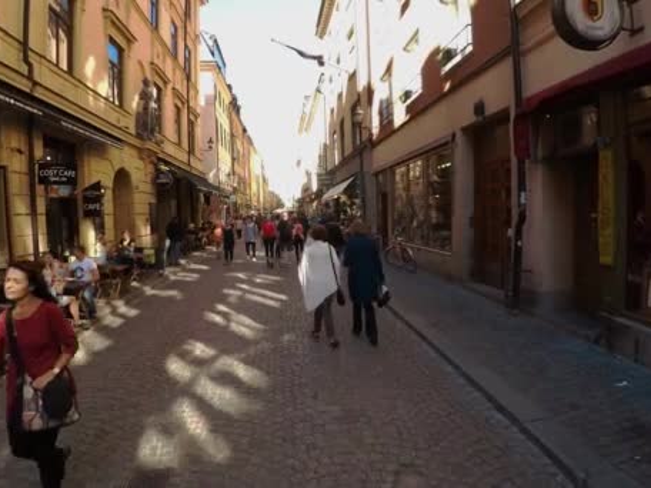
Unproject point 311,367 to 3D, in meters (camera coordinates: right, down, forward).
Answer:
(-0.15, 1.40, 6.53)

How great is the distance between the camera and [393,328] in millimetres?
8656

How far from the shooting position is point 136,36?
1820 cm

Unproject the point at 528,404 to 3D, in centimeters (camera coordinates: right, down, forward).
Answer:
(175, 138, 495)

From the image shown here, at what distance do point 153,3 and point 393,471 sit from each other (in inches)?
834

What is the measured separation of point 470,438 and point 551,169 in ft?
18.0

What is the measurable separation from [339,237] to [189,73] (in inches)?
552

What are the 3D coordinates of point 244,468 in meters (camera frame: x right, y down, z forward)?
(-0.55, 1.54, 3.96)

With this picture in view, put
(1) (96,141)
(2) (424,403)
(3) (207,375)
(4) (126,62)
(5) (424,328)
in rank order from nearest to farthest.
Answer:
(2) (424,403)
(3) (207,375)
(5) (424,328)
(1) (96,141)
(4) (126,62)

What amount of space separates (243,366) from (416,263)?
34.0 feet

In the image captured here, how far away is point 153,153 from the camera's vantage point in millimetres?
19875

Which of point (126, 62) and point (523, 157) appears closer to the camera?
point (523, 157)

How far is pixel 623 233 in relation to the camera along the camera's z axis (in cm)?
655

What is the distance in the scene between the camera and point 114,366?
22.5ft

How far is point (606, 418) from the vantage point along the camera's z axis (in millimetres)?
4594

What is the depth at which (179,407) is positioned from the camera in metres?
5.28

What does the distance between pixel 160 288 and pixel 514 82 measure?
920 centimetres

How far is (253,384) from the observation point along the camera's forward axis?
5922 millimetres

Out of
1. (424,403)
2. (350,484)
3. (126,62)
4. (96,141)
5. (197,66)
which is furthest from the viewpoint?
(197,66)

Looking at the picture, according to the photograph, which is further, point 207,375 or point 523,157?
point 523,157

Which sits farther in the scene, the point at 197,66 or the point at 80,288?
the point at 197,66

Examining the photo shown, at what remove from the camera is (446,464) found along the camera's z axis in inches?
157

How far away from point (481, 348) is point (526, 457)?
2.94 metres
